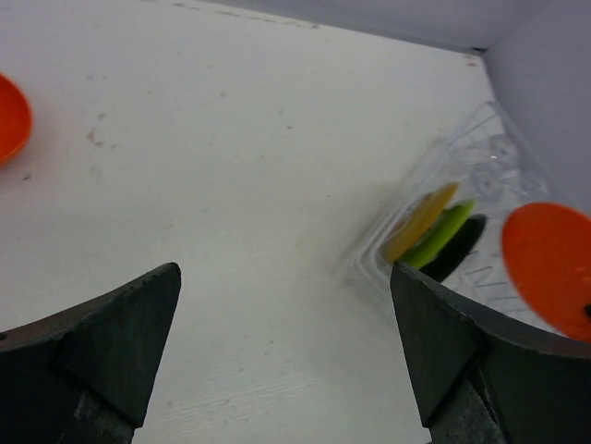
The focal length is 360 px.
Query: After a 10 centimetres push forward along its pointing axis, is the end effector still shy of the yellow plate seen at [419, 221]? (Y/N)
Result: Y
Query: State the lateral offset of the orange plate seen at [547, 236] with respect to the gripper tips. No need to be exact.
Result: 24 centimetres to the right
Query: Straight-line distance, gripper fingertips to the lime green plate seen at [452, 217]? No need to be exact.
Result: roughly 37 centimetres
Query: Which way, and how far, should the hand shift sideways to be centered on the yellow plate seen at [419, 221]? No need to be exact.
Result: 16 centimetres to the right
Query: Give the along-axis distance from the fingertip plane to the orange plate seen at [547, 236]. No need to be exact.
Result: roughly 13 centimetres
